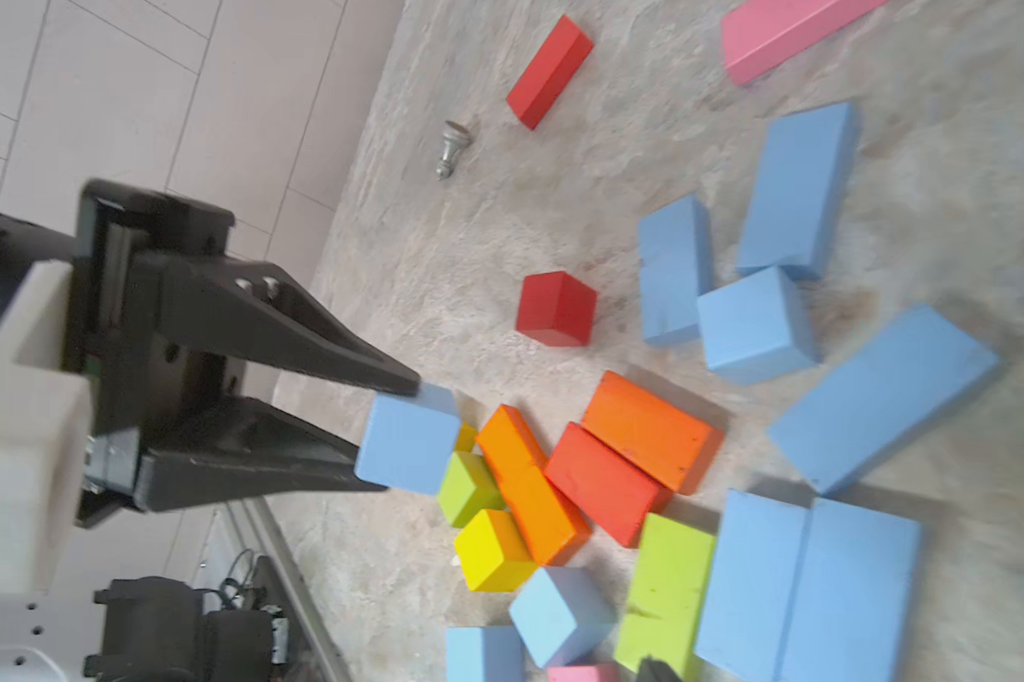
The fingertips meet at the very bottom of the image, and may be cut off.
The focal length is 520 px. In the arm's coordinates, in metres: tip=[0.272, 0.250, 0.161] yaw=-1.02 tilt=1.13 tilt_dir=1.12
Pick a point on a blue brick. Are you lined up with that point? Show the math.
Blue brick: at (861, 550)
Spot straight below the gripper: (775, 657)
Gap right in the picture ≈ 0.033 m
Gap up in the picture ≈ 0.030 m
Picture right, in the arm's axes = (cos(yaw), sin(yaw)) = (cos(-1.02), sin(-1.02)) = (0.523, -0.852)
Picture up, in the arm's axes = (-sin(yaw), cos(yaw)) = (0.852, 0.523)
Move = gap right * picture right + gap up * picture up = 0.033 * (0.523, -0.852) + 0.030 * (0.852, 0.523) = (0.043, -0.012) m
Goal = tip + move = (0.272, 0.250) + (0.043, -0.012) = (0.315, 0.238) m
Distance to move = sqrt(0.043^2 + (-0.012)^2) = 0.045 m
Lined up (within 0.02 m)? 0.045 >= 0.02, so no
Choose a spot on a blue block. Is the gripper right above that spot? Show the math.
Blue block: at (923, 362)
Spot straight below the gripper: (775, 657)
Gap right in the picture ≈ 0.062 m
Gap up in the picture ≈ 0.080 m
Picture right, in the arm's axes = (cos(yaw), sin(yaw)) = (cos(-1.02), sin(-1.02)) = (0.523, -0.852)
Picture up, in the arm's axes = (-sin(yaw), cos(yaw)) = (0.852, 0.523)
Move = gap right * picture right + gap up * picture up = 0.062 * (0.523, -0.852) + 0.080 * (0.852, 0.523) = (0.101, -0.011) m
Goal = tip + move = (0.272, 0.250) + (0.101, -0.011) = (0.373, 0.239) m
Distance to move = sqrt(0.101^2 + (-0.011)^2) = 0.102 m
Lined up (within 0.02 m)? 0.102 >= 0.02, so no
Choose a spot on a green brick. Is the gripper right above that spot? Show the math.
Green brick: at (467, 492)
Spot straight below the gripper: (775, 657)
Gap right in the picture ≈ -0.145 m
Gap up in the picture ≈ 0.072 m
Picture right, in the arm's axes = (cos(yaw), sin(yaw)) = (cos(-1.02), sin(-1.02)) = (0.523, -0.852)
Picture up, in the arm's axes = (-sin(yaw), cos(yaw)) = (0.852, 0.523)
Move = gap right * picture right + gap up * picture up = -0.145 * (0.523, -0.852) + 0.072 * (0.852, 0.523) = (-0.014, 0.161) m
Goal = tip + move = (0.272, 0.250) + (-0.014, 0.161) = (0.258, 0.411) m
Distance to move = sqrt((-0.014)^2 + 0.161^2) = 0.162 m
Lined up (within 0.02 m)? 0.162 >= 0.02, so no
